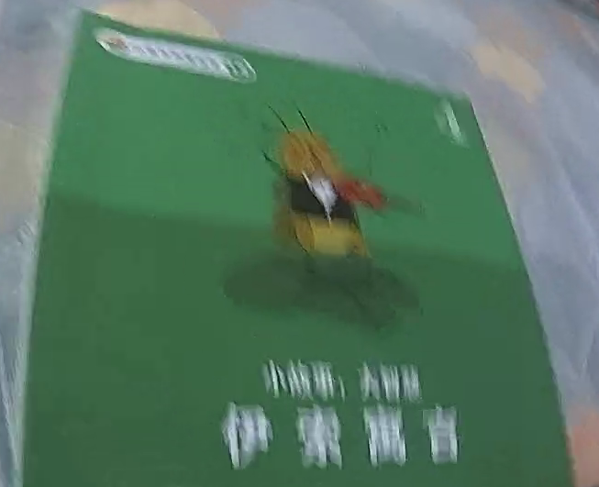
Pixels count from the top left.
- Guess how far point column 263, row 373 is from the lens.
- Depth: 0.157 meters.
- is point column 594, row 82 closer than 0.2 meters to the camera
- nope
